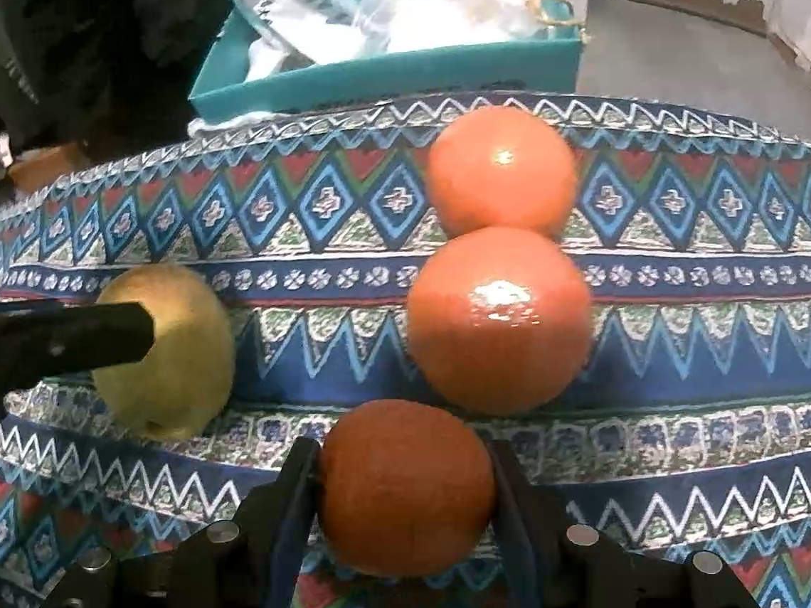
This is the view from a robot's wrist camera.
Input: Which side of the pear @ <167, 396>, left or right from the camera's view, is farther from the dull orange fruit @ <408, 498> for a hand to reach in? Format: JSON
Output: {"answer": "left"}
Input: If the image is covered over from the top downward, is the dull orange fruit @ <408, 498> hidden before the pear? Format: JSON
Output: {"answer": "no"}
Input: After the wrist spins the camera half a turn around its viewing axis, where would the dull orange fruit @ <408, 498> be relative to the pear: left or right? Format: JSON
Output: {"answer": "left"}
